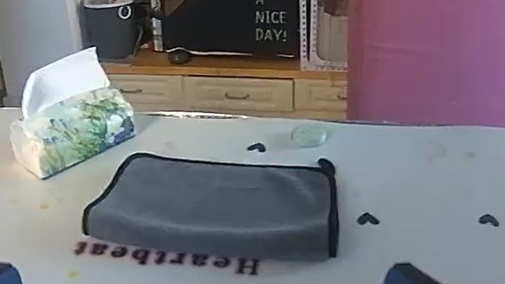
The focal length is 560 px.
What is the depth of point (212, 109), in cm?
249.1
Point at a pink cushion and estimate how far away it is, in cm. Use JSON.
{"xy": [443, 48], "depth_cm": 189.5}
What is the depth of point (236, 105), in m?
2.46
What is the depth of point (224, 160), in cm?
80.5
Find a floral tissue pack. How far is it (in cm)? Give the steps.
Location: (73, 115)
Opposite edges: (10, 139), (115, 89)
Size in pixels = sqrt((115 - 10)^2 + (139 - 89)^2) = 116 px
Physical size: about 17.9 cm
Depth = focal length * physical size / size in pixels = 560 * 17.9 / 116 = 86.4 cm
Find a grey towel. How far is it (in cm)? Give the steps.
Location: (159, 204)
Opposite edges: (92, 202), (336, 210)
Size in pixels = sqrt((336 - 92)^2 + (210 - 202)^2) = 244 px
Physical size: about 29.9 cm
Depth = focal length * physical size / size in pixels = 560 * 29.9 / 244 = 68.6 cm
